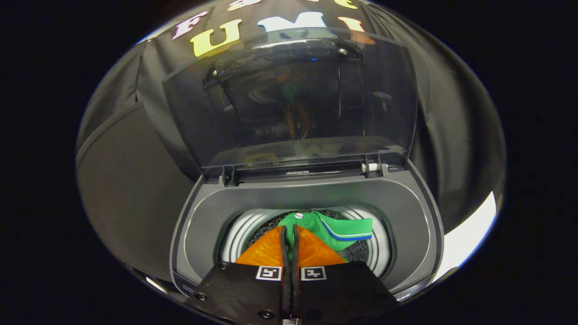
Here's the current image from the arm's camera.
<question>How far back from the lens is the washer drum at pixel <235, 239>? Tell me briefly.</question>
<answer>From the lens, the washer drum at pixel <235, 239> is about 21.4 centimetres away.</answer>
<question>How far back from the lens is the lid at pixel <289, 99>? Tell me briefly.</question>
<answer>From the lens, the lid at pixel <289, 99> is about 15.2 centimetres away.</answer>
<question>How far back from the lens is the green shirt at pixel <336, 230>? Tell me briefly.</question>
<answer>From the lens, the green shirt at pixel <336, 230> is about 15.1 centimetres away.</answer>
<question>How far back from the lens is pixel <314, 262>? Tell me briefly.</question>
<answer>From the lens, pixel <314, 262> is about 7.6 centimetres away.</answer>
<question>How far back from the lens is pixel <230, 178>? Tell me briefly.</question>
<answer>From the lens, pixel <230, 178> is about 22.0 centimetres away.</answer>
